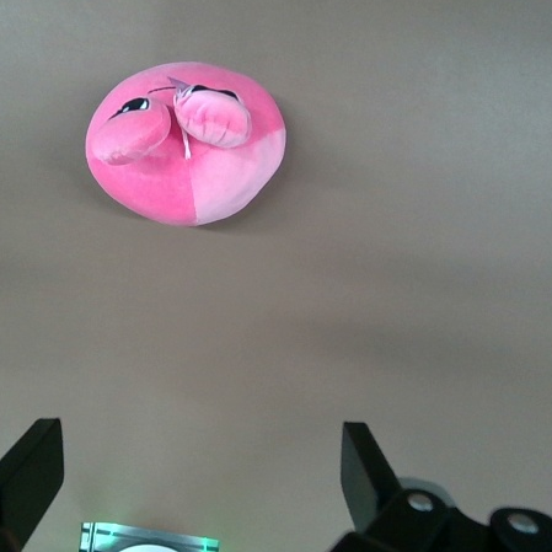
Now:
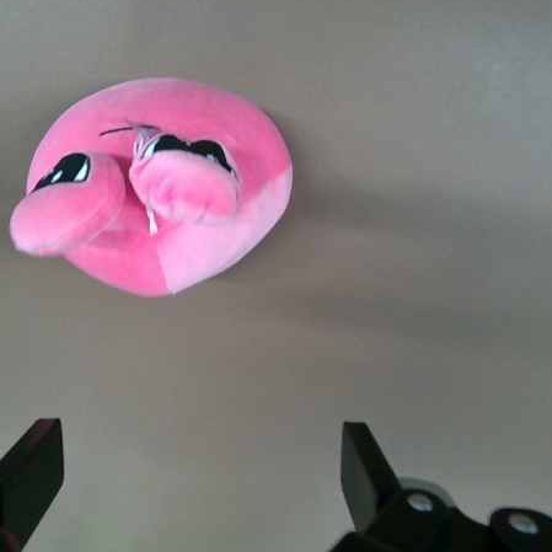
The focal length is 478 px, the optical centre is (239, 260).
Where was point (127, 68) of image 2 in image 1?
[158, 60]
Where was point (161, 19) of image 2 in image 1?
[185, 23]
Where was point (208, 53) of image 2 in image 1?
[220, 49]
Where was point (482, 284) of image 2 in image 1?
[439, 233]
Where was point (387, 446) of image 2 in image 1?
[370, 380]
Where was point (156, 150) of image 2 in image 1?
[194, 91]
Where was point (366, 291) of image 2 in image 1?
[347, 240]
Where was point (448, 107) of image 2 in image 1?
[403, 89]
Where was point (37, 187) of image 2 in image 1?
[111, 118]
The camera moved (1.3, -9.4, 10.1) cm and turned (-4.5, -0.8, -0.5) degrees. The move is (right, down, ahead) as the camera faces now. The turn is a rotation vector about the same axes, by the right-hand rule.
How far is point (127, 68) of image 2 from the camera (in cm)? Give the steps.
Match in image 1: (158, 60)
Lens distortion: small
Corrected for the turn = (158, 60) rotated by (4.5, 0.8, 0.5) degrees = (164, 14)
Disparity in y = 14 - 68 = -54 px
Pixels from centre = 14 - 260 = -246 px
Depth = (focal length * move down - pixels from centre * move ahead) / disparity = (478 * (-9.4) - (-246) * 10.1) / (-54) = (-4493.2 - (-2484.6)) / (-54) = -2008.6 / (-54) = 37.2 cm
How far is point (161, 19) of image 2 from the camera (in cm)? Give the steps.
Match in image 1: (185, 23)
Lens distortion: small
Corrected for the turn = (185, 23) rotated by (4.5, 0.8, 0.5) degrees = (192, -26)
Disparity in y = -26 - 19 = -45 px
Pixels from centre = -26 - 260 = -286 px
Depth = (focal length * move down - pixels from centre * move ahead) / disparity = (478 * (-9.4) - (-286) * 10.1) / (-45) = (-4493.2 - (-2888.6)) / (-45) = -1604.6 / (-45) = 35.7 cm
